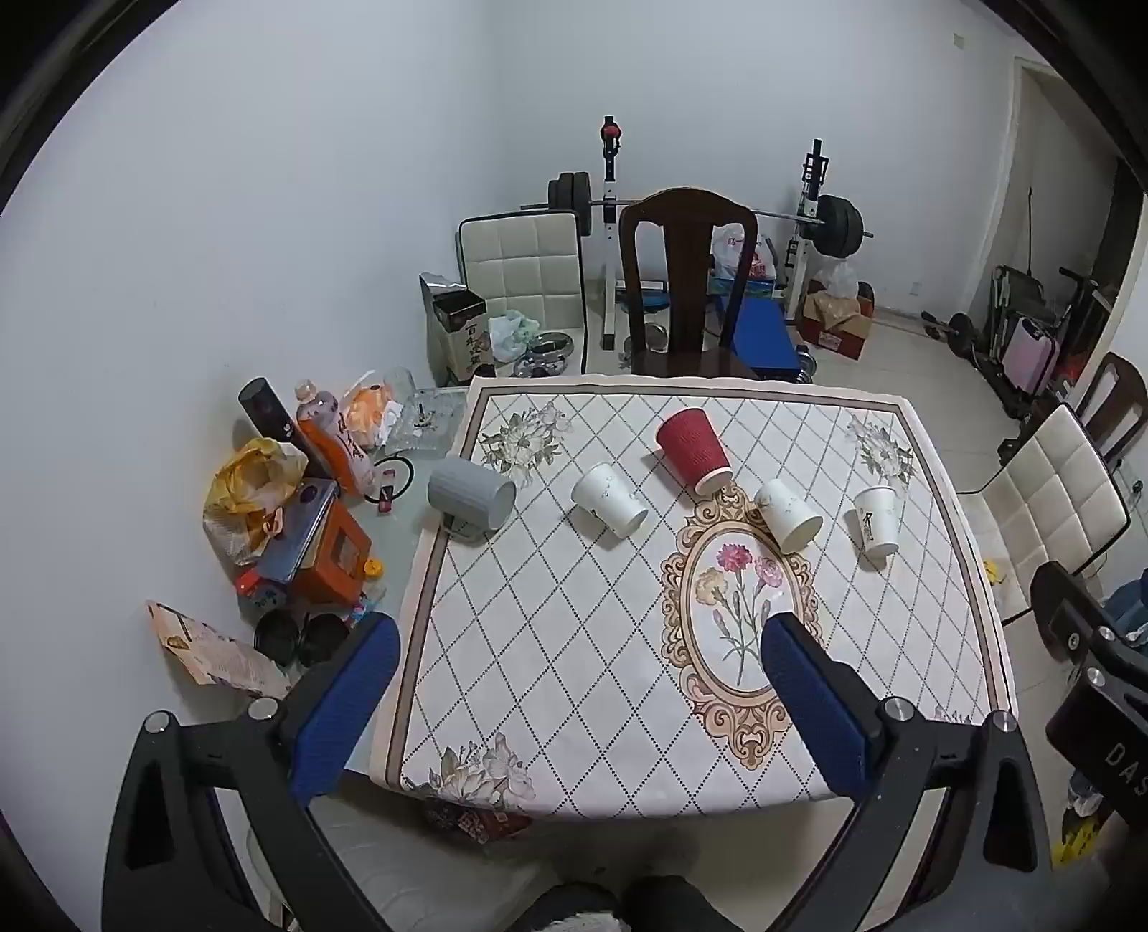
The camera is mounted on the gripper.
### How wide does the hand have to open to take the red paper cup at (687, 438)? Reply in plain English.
77 millimeters or so.

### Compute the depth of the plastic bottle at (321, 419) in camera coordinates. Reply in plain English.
547 millimeters, roughly.

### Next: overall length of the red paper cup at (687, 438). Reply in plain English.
Around 125 millimeters long.

